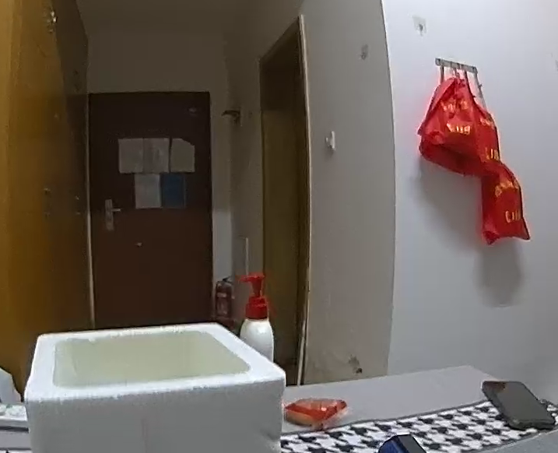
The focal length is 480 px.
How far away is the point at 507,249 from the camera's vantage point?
69.41 inches

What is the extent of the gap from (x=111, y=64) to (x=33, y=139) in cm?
238.6

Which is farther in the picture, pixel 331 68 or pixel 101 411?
pixel 331 68

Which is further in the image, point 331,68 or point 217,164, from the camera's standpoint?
point 217,164

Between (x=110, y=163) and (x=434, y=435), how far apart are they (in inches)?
147.04

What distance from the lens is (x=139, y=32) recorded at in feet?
12.613

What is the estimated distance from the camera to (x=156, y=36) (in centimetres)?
391.9

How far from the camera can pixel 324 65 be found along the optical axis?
6.974ft

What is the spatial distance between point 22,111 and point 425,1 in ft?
5.075

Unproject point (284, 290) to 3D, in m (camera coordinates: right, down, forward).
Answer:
(0.038, 0.415, 3.106)

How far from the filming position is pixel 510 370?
1804 mm

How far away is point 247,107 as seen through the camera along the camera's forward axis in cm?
344.9

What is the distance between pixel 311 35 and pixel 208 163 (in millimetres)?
2021

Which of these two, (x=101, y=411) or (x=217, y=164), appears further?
(x=217, y=164)

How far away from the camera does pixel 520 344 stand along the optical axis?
181.1 centimetres

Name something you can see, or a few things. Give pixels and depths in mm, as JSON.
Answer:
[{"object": "white foam box", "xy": [152, 452], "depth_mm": 277}]

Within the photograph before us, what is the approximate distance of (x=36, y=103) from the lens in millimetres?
1760

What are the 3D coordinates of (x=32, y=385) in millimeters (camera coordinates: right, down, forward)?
(-159, 102, 270)
